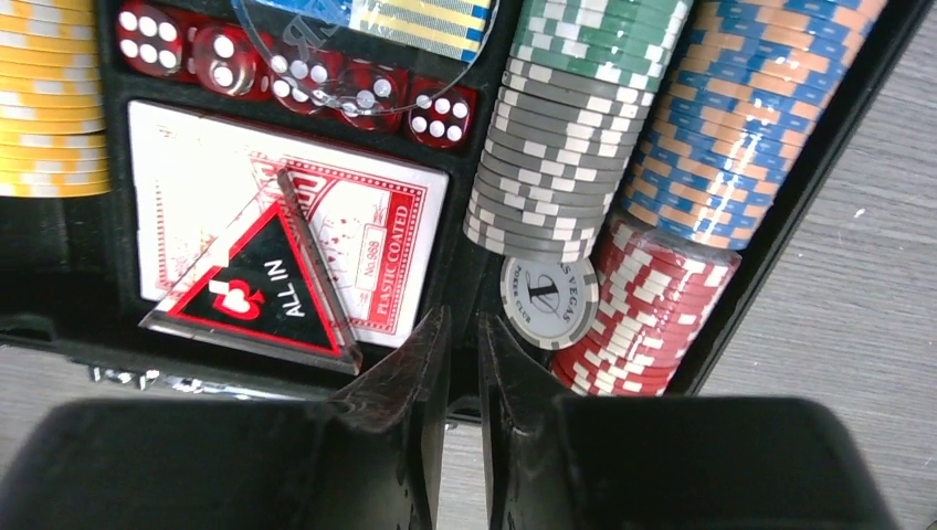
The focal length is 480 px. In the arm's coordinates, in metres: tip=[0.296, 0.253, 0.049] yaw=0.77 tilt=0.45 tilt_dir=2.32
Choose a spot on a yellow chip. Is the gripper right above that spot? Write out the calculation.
Yellow chip: at (28, 126)
Spot straight below the gripper: (461, 290)
Offset right in the image ≈ -0.106 m
Offset up in the image ≈ 0.061 m
Image right, in the arm's axes = (cos(yaw), sin(yaw)) = (cos(0.77), sin(0.77)) = (0.718, 0.696)
Image up, in the arm's axes = (-sin(yaw), cos(yaw)) = (-0.696, 0.718)
Move = offset right · image right + offset up · image up = -0.106 · (0.718, 0.696) + 0.061 · (-0.696, 0.718) = (-0.119, -0.030) m
Target = tip + move = (0.296, 0.253) + (-0.119, -0.030) = (0.177, 0.223) m
Distance to move = √((-0.119)² + (-0.030)²) = 0.123 m
Lined up (within 0.02 m)? 0.123 ≥ 0.02, so no
